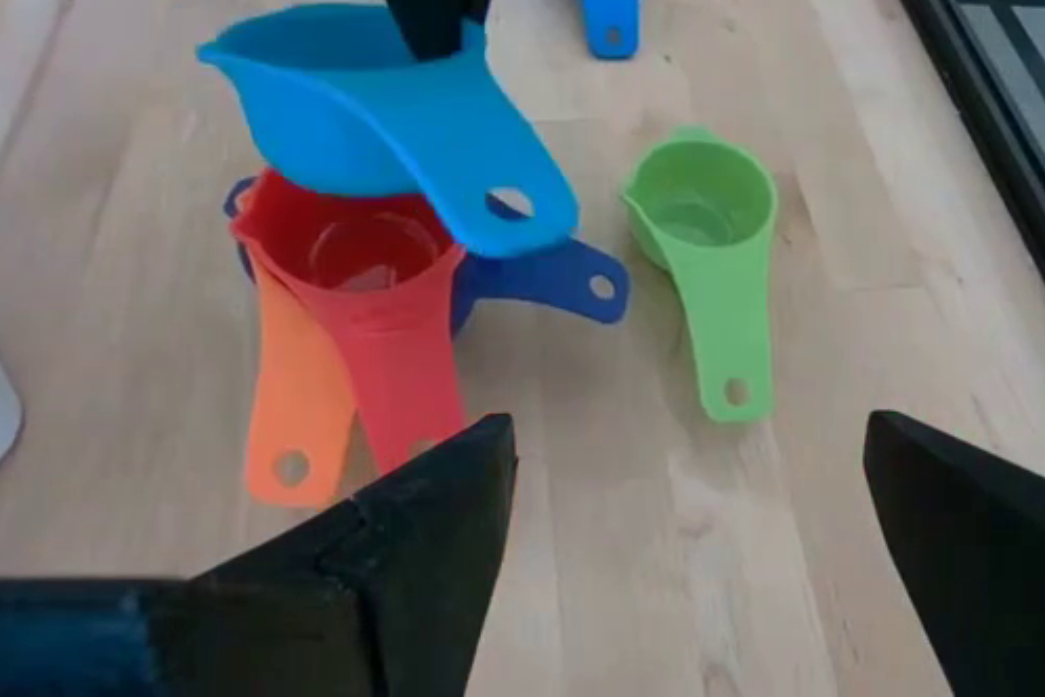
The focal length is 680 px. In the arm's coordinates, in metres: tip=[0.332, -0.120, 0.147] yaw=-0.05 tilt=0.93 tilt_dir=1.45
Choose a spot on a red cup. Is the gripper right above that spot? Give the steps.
Red cup: pixel (364, 257)
Spot straight below the gripper: (607, 614)
Error right in the picture ≈ -0.100 m
Error up in the picture ≈ 0.122 m
Picture right, in the arm's axes = (cos(yaw), sin(yaw)) = (cos(-0.05), sin(-0.05)) = (0.999, -0.050)
Picture up, in the arm's axes = (-sin(yaw), cos(yaw)) = (0.050, 0.999)
Move = error right × picture right + error up × picture up = -0.100 × (0.999, -0.050) + 0.122 × (0.050, 0.999) = (-0.094, 0.127) m
Target = tip + move = (0.332, -0.120) + (-0.094, 0.127) = (0.238, 0.007) m
Length of the move = √((-0.094)² + 0.127²) = 0.158 m
Lined up (within 0.02 m)? 0.158 ≥ 0.02, so no
